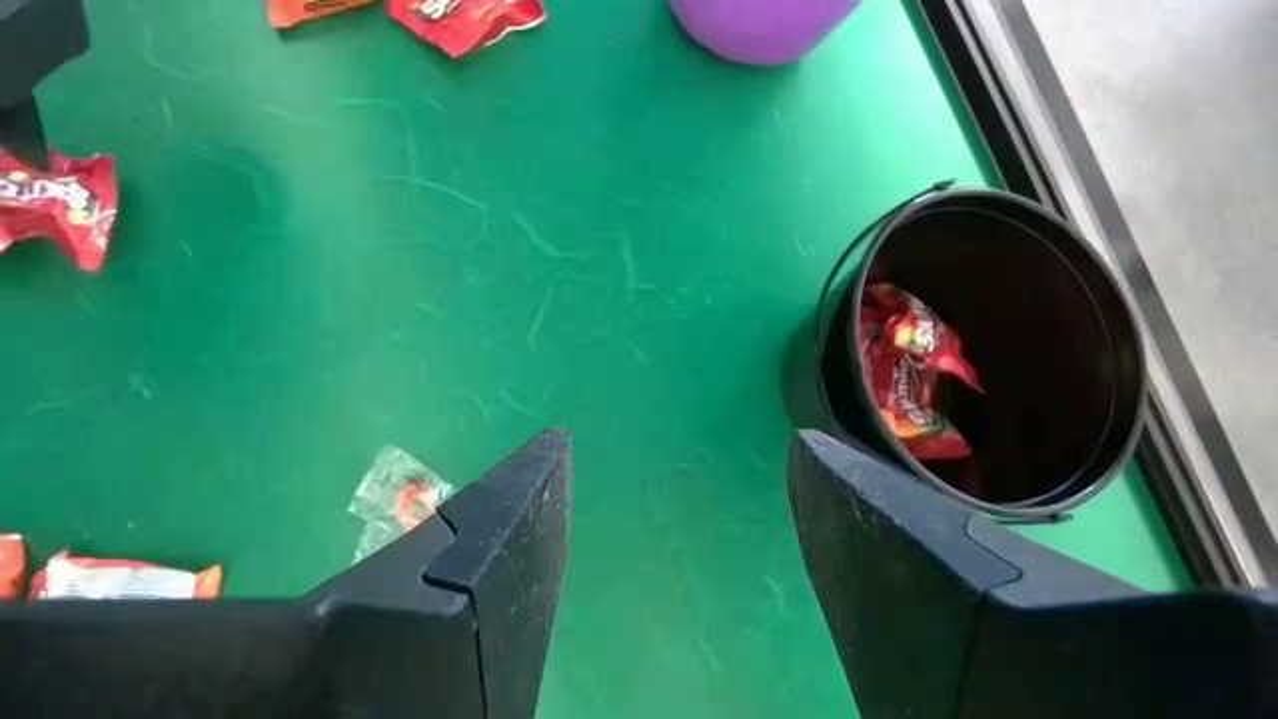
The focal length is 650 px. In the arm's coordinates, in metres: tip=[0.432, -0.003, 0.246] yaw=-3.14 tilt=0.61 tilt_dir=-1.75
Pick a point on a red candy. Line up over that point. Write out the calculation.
Red candy: pixel (60, 202)
Where the gripper would land: (598, 498)
Error right in the image ≈ -0.262 m
Error up in the image ≈ 0.134 m
Image right, in the arm's axes = (cos(yaw), sin(yaw)) = (cos(-3.14), sin(-3.14)) = (-1.000, -0.002)
Image up, in the arm's axes = (-sin(yaw), cos(yaw)) = (0.002, -1.000)
Move = error right × image right + error up × image up = -0.262 × (-1.000, -0.002) + 0.134 × (0.002, -1.000) = (0.262, -0.133) m
Target = tip + move = (0.432, -0.003) + (0.262, -0.133) = (0.694, -0.136) m
Distance to move = √(0.262² + (-0.133)²) = 0.294 m
Lined up before the move (within 0.02 m)? 0.294 ≥ 0.02, so no
